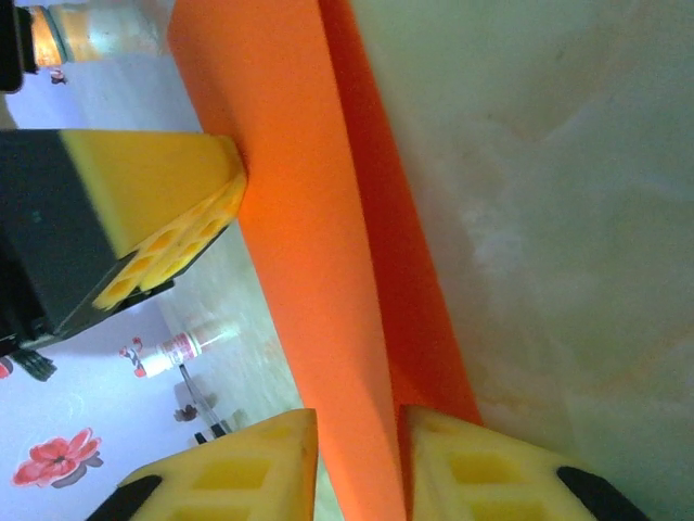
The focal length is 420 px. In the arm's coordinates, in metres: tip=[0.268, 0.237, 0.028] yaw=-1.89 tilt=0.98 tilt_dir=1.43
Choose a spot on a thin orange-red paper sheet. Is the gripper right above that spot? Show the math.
Thin orange-red paper sheet: pixel (278, 78)
Spot straight below the gripper: (409, 394)
Gap right in the image ≈ -0.045 m
Gap up in the image ≈ 0.064 m
Image right, in the arm's axes = (cos(yaw), sin(yaw)) = (cos(-1.89), sin(-1.89)) = (-0.314, -0.949)
Image up, in the arm's axes = (-sin(yaw), cos(yaw)) = (0.949, -0.314)
Move = gap right × image right + gap up × image up = -0.045 × (-0.314, -0.949) + 0.064 × (0.949, -0.314) = (0.075, 0.023) m
New position = tip + move = (0.268, 0.237) + (0.075, 0.023) = (0.343, 0.260) m
Length of the move = √(0.075² + 0.023²) = 0.078 m
Lined up (within 0.02 m)? 0.078 ≥ 0.02, so no
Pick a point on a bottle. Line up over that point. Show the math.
Bottle: pixel (167, 355)
Spot straight below the gripper: (409, 394)
Gap right in the image ≈ -0.307 m
Gap up in the image ≈ -0.224 m, after correcting for the viewing angle (in raw pixels, the point is above the landing spot)
Image right, in the arm's axes = (cos(yaw), sin(yaw)) = (cos(-1.89), sin(-1.89)) = (-0.314, -0.949)
Image up, in the arm's axes = (-sin(yaw), cos(yaw)) = (0.949, -0.314)
Move = gap right × image right + gap up × image up = -0.307 × (-0.314, -0.949) + (-0.224) × (0.949, -0.314) = (-0.116, 0.362) m
New position = tip + move = (0.268, 0.237) + (-0.116, 0.362) = (0.152, 0.599) m
Length of the move = √((-0.116)² + 0.362²) = 0.380 m
Lined up before moving (within 0.02 m)? 0.380 ≥ 0.02, so no
